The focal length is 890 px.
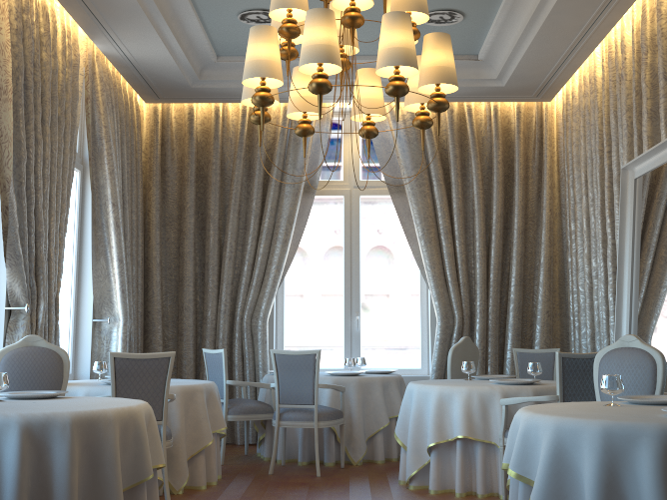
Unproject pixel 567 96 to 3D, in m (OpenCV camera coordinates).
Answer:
(2.72, -1.78, 10.18)

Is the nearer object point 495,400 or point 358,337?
point 495,400

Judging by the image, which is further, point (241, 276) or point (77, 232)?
point (241, 276)

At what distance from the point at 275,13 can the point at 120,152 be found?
4.32m

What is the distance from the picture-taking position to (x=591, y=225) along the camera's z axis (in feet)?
30.6

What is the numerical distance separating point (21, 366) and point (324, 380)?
3.39m

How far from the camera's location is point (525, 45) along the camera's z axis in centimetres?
873

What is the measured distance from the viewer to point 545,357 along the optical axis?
9081 mm

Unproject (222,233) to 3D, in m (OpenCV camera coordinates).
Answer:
(-1.36, -0.21, 10.80)

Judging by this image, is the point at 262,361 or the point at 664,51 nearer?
the point at 664,51

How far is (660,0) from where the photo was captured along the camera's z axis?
282 inches

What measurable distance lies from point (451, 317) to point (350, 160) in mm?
2363

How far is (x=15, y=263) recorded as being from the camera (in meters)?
6.85

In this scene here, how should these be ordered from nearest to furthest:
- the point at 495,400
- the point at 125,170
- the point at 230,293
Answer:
the point at 495,400, the point at 125,170, the point at 230,293

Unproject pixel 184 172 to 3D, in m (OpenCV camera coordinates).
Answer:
(-1.80, -0.94, 10.67)

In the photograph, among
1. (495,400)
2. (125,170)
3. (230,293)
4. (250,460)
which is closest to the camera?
(495,400)

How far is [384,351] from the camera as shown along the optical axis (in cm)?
1725

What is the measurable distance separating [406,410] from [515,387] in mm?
1034

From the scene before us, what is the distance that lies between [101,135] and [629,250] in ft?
17.2

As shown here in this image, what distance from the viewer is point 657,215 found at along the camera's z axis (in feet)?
21.8

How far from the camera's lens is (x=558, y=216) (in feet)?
35.2

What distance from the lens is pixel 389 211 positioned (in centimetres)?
1753

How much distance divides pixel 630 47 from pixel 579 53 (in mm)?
797
